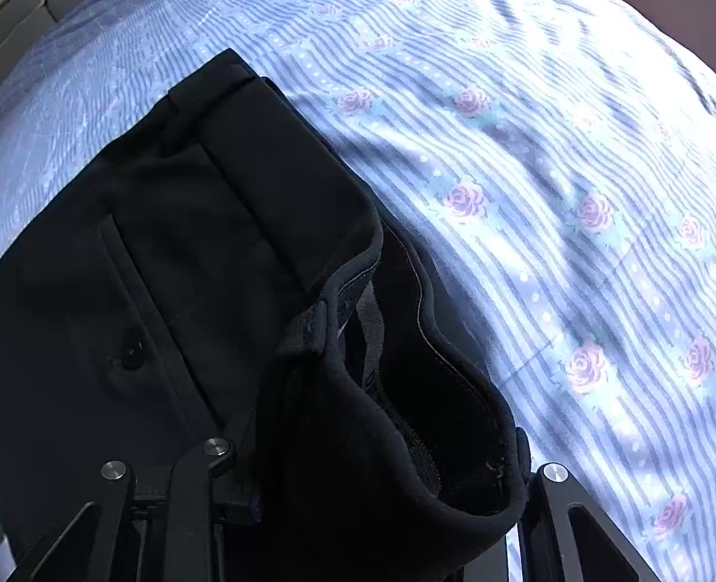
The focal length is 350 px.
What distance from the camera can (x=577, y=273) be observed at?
118mm

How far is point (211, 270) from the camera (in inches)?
4.91

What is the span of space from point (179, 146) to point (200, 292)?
0.074 m

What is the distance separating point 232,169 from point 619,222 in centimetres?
16.7

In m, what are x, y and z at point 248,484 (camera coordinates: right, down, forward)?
(-0.022, 0.041, 0.063)

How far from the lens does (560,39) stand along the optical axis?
16.1 cm

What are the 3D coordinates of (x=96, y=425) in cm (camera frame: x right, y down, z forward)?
(-11.2, 6.0, 11.1)

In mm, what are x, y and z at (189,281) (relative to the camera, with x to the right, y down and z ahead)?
(-66, -4, 125)

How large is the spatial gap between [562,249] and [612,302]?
0.030 m

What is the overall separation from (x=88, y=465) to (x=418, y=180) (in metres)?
0.196

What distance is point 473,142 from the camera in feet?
0.471

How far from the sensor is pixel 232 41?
216 mm

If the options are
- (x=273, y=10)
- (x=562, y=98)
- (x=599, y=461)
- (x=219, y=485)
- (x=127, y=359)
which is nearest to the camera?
(x=219, y=485)

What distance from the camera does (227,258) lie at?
12.5 centimetres

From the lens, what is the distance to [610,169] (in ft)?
0.410

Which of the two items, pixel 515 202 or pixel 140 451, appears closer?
pixel 140 451

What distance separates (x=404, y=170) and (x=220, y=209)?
3.16 inches

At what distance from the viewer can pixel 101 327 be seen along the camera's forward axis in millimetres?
123

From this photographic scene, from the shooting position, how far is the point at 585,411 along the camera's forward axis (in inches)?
4.06

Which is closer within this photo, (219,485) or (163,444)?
(219,485)

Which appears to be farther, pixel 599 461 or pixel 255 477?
pixel 599 461

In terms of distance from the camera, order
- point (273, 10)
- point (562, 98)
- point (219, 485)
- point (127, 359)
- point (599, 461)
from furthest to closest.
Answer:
point (273, 10)
point (562, 98)
point (127, 359)
point (599, 461)
point (219, 485)

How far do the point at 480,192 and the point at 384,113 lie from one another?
6.3 cm
